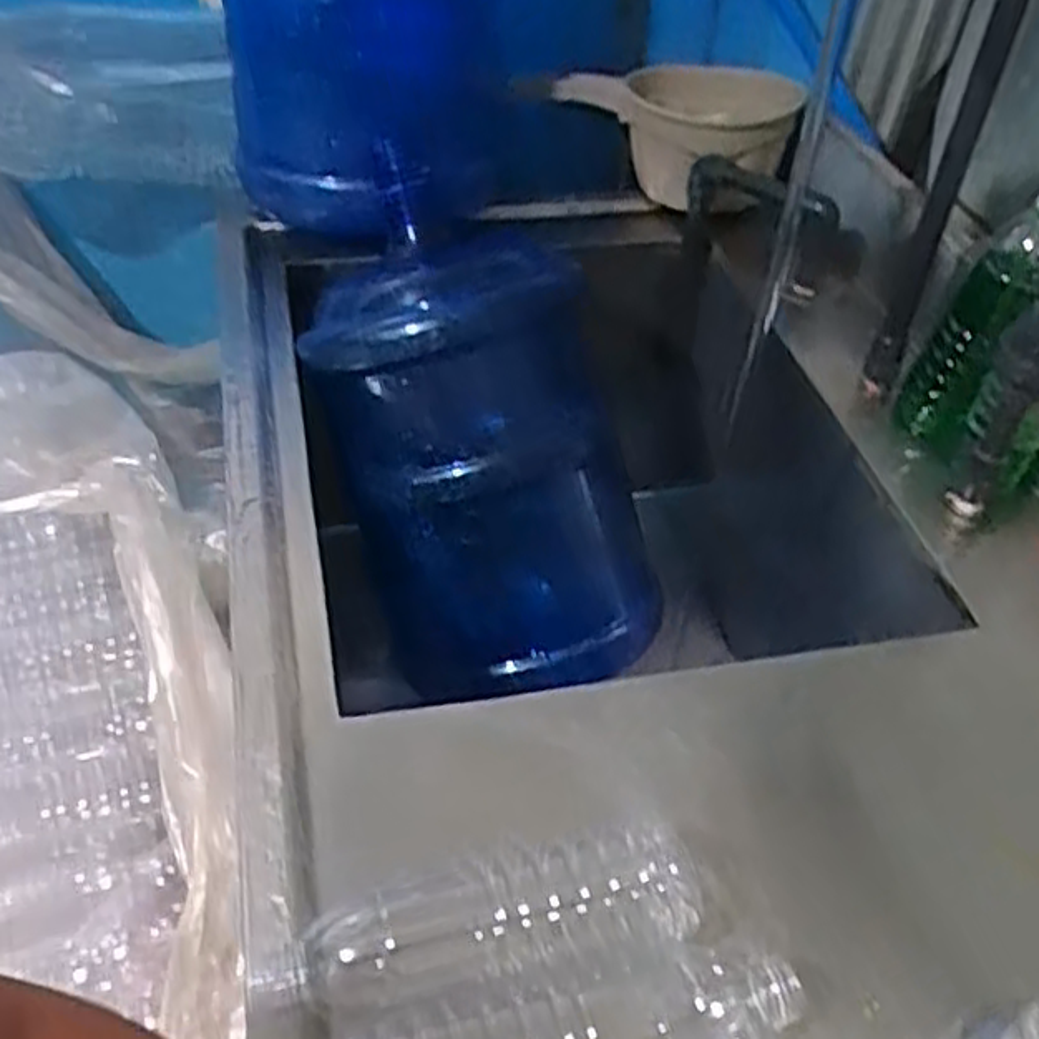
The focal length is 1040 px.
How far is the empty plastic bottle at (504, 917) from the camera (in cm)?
51.0
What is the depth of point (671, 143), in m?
1.016
